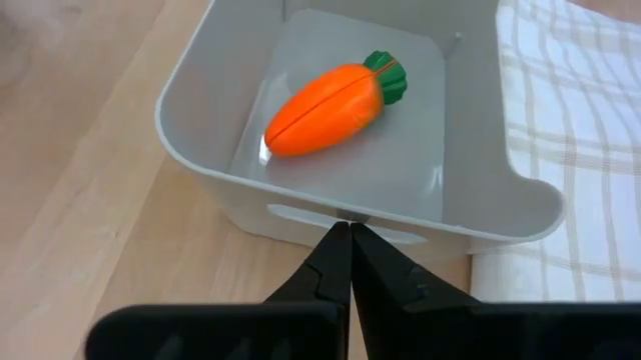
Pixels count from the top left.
**Grasp planning: width of the carrot at (333, 100)? Tell me briefly.**
The carrot at (333, 100) is roughly 36 millimetres across.

**Please tell me how long the carrot at (333, 100) is. Tell me briefly.**
In the real world, the longest dimension of the carrot at (333, 100) is about 92 millimetres.

**What's the depth of the carrot at (333, 100) in this frame? Tell me briefly.**
The carrot at (333, 100) has a depth from the camera of 169 millimetres.

